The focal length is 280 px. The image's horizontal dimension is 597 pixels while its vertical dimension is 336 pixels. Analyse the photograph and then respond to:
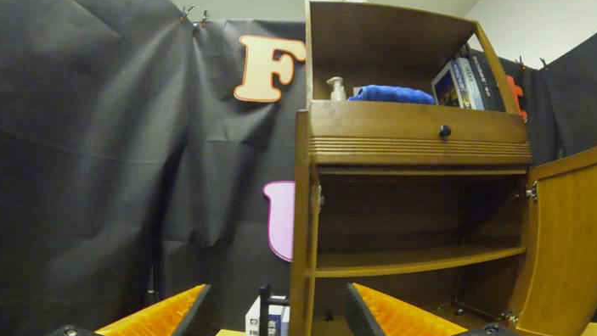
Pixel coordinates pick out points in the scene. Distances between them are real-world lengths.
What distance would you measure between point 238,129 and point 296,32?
0.497 m

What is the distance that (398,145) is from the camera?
0.459 metres

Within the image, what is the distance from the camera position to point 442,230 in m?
0.746

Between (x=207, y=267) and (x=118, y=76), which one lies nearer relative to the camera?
(x=118, y=76)

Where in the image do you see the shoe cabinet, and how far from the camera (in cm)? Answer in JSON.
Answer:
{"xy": [418, 143], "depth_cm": 45.9}

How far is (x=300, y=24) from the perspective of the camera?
917mm

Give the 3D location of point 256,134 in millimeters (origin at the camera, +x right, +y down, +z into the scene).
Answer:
(-127, -117, 818)

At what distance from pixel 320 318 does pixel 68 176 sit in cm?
81.8

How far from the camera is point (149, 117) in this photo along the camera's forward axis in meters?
0.600

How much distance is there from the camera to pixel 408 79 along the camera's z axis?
82.0 centimetres

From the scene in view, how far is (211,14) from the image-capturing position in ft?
3.209

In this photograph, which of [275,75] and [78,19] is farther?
[275,75]

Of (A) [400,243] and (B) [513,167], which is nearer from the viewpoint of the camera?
(B) [513,167]

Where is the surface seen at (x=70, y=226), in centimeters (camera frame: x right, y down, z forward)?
(-43.0, 13.2, 37.2)

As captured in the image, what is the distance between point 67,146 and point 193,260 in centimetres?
46.3

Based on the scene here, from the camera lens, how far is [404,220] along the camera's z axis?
29.82 inches

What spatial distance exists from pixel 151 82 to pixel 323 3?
1.710 feet

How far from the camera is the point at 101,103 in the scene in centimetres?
47.2
